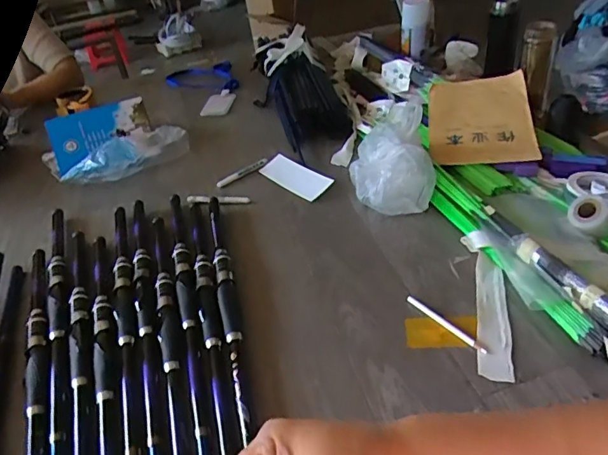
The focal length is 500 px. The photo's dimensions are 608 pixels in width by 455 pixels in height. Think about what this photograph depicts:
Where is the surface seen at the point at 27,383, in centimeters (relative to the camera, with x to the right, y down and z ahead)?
(-35.5, 20.0, 64.6)

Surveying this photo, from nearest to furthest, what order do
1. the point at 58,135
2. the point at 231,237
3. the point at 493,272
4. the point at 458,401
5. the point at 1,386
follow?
1. the point at 458,401
2. the point at 1,386
3. the point at 493,272
4. the point at 231,237
5. the point at 58,135

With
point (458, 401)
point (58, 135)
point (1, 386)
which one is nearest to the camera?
point (458, 401)

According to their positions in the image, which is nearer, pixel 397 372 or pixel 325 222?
pixel 397 372

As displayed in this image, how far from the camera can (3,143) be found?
1241mm

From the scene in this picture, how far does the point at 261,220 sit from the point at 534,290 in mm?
456

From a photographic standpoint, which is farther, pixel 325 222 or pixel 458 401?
pixel 325 222

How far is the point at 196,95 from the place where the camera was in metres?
1.394

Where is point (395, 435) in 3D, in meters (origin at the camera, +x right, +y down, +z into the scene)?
(0.057, 0.129, 0.311)

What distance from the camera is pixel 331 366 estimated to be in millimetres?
625

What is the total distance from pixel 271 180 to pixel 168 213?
0.704ft

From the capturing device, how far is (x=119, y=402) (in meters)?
0.605

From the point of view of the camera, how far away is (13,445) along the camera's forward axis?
1.908 feet

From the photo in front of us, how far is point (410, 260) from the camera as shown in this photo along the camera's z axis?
766mm

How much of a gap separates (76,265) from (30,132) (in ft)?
2.212

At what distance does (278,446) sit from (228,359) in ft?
1.101

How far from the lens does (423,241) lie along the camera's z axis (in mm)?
801

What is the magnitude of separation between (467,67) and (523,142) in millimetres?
493

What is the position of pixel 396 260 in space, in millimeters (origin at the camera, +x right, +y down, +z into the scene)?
(141, 50, 768)

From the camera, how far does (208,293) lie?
28.78 inches

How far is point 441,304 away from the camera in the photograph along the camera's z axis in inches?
27.14

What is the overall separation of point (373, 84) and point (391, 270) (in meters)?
0.654

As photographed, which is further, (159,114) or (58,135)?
(159,114)
